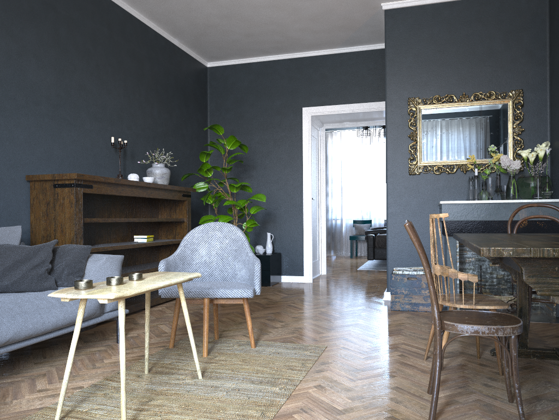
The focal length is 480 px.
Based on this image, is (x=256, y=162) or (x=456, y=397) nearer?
(x=456, y=397)

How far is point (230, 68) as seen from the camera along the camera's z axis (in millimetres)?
6642

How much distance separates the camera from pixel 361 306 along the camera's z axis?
4552 mm

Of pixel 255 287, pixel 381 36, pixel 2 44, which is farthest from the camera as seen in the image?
pixel 381 36

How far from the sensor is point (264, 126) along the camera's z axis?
6.50 metres

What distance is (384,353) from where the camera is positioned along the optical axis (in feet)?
9.71

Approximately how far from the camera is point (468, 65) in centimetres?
470

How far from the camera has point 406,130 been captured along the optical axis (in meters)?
4.87

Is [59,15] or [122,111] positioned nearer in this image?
[59,15]

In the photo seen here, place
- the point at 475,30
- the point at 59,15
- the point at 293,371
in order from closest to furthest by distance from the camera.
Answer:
1. the point at 293,371
2. the point at 59,15
3. the point at 475,30

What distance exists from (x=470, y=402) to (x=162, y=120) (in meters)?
4.49

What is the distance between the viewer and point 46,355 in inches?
117

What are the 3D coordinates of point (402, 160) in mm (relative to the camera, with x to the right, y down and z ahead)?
(1236, -576, 4883)

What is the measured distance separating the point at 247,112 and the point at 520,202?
148 inches

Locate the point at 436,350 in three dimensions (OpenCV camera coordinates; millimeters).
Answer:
(645, 544, 1990)

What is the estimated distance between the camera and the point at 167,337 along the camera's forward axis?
3.42 metres

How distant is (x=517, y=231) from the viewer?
4.04 metres

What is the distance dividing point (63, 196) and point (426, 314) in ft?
10.1

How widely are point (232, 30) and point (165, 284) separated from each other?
419 centimetres

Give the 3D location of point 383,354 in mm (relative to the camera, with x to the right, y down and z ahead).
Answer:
(634, 829, 2950)

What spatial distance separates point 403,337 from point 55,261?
2340 millimetres

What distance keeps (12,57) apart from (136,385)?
260cm

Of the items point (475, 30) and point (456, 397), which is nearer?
point (456, 397)
